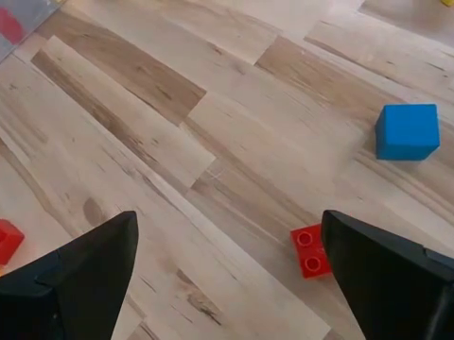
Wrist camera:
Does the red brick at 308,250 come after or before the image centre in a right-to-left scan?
Before.
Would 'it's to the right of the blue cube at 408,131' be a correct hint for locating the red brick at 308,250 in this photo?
No.
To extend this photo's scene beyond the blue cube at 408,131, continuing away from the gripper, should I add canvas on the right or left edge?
Right.
